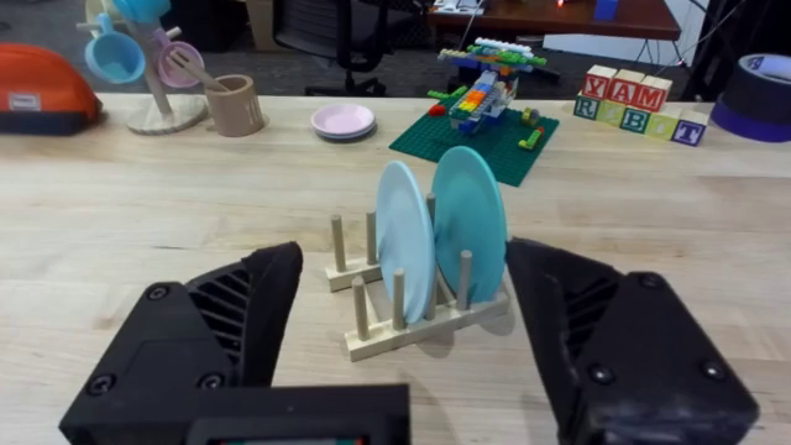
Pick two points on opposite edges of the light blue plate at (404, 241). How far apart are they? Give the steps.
Actual size ~ 10.8 cm
Opposite edges: (405, 166), (405, 320)
Size in pixels = 320 - 166 = 154 px
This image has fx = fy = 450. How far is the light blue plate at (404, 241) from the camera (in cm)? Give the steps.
Distance from the camera = focal length * actual size / size in pixels = 450 * 10.8 / 154 = 31.6 cm
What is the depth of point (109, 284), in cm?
38.0
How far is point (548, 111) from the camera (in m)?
0.602
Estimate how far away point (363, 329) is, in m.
0.312
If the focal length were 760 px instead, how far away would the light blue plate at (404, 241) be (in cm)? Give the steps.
Distance from the camera = focal length * actual size / size in pixels = 760 * 10.8 / 154 = 53.3 cm
